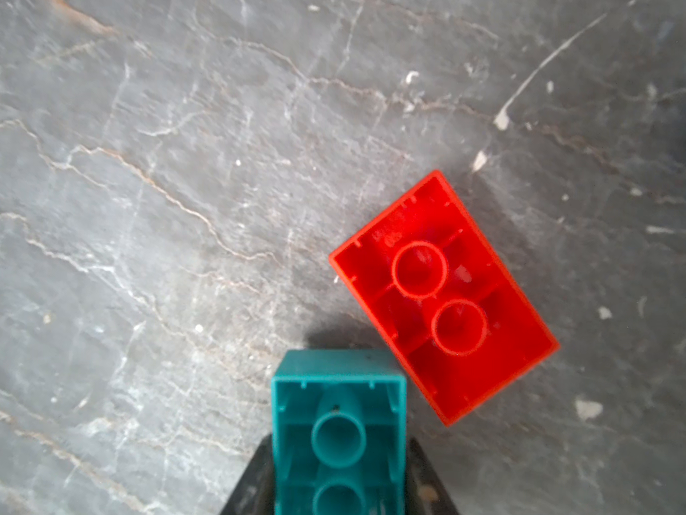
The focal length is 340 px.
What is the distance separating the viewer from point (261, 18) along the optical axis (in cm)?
9.8

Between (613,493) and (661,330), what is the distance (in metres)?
0.049

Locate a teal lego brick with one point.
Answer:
(339, 402)

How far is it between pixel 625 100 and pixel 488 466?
106mm

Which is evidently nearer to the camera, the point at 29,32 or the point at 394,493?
the point at 394,493

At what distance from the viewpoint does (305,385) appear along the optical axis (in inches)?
3.01

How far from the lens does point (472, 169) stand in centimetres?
9.7

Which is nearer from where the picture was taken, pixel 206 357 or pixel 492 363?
pixel 492 363

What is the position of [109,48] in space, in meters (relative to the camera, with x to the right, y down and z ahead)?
(-0.071, -0.059, 0.103)

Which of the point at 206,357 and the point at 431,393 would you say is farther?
the point at 206,357

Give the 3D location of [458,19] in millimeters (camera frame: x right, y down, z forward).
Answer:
(32, -62, 94)

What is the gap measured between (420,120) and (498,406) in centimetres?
8.3

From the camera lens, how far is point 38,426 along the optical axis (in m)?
0.115

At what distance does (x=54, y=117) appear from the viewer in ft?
0.348

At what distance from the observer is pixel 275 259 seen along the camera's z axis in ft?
0.339

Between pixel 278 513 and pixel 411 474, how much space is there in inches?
1.22

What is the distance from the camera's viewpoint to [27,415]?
0.377 ft

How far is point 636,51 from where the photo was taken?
0.091 metres

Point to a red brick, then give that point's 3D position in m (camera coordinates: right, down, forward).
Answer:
(443, 297), at (0.024, 0.009, 0.080)
